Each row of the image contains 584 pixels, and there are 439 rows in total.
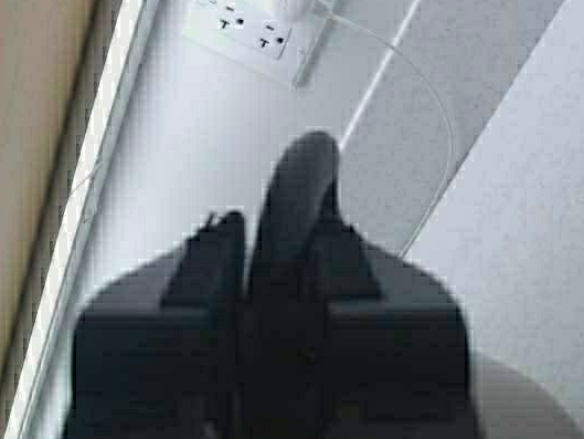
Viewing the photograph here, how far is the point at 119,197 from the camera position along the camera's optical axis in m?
0.722

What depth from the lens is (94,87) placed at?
1.956ft

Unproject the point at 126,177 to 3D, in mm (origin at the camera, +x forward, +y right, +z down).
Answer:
(711, -167, -42)

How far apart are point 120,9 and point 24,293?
327 millimetres

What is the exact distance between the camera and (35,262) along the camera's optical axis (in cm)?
70.7

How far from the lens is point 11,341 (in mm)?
770

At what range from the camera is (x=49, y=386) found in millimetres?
855

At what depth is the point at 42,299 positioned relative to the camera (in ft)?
2.398

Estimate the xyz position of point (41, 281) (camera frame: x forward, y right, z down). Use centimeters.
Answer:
(71.8, -25.4, 6.3)

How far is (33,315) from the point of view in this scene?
745 mm

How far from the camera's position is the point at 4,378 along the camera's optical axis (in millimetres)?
799

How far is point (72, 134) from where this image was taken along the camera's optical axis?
0.623 meters

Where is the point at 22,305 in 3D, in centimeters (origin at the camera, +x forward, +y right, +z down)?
(74.0, -28.1, 9.0)
